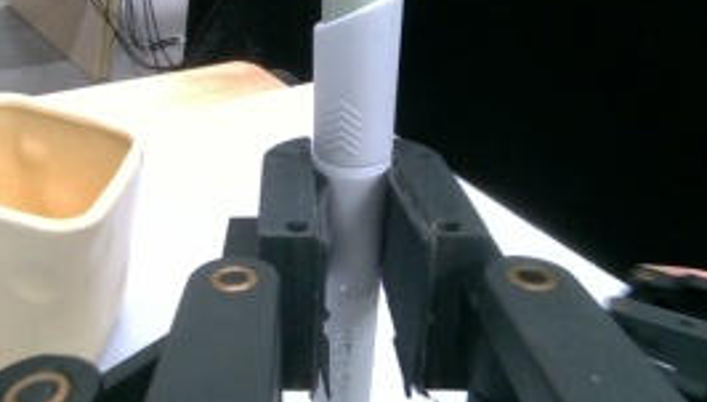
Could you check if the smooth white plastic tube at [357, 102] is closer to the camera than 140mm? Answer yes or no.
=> Yes.
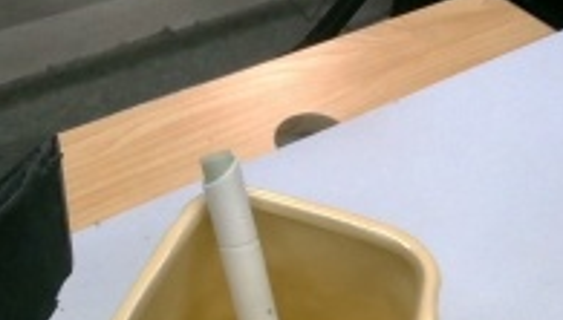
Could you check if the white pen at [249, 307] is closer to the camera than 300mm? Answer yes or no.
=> Yes.
